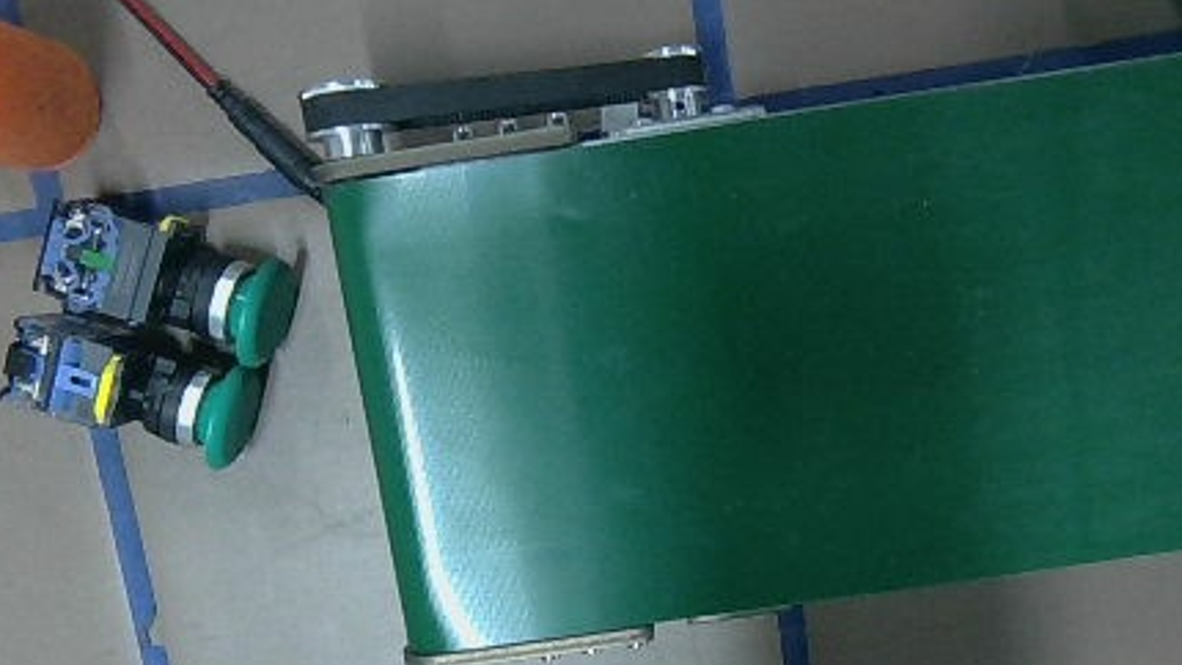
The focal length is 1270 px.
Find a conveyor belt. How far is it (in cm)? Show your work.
Location: (930, 342)
Opposite edges: (914, 95), (987, 576)
Span in pixels = √((987 − 914)² + (576 − 95)²) = 487 px
Physical span ≈ 14.8 cm
Depth = focal length × physical span / span in pixels = 1270 × 14.8 / 487 = 38.6 cm
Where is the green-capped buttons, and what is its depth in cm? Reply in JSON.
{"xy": [191, 405], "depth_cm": 43.5}
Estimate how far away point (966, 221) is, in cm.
38.2
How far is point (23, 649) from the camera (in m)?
0.486
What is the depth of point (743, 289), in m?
0.386
